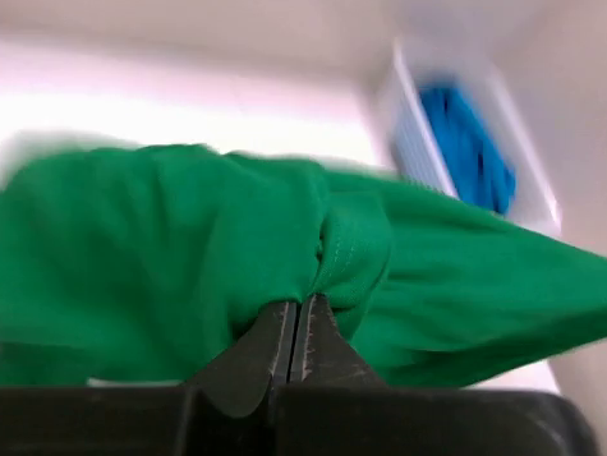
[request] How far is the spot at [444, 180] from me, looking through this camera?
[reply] Depth: 72.5cm.
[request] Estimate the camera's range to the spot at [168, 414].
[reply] It's roughly 3.6cm from the lens.
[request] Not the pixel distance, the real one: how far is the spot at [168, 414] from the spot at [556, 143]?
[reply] That's roughly 89.9cm.
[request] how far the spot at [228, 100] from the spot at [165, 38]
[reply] They're about 10.6cm apart.
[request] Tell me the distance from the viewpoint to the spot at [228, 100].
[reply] Around 67.9cm.
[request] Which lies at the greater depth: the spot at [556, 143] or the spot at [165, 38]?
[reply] The spot at [556, 143] lies farther out.
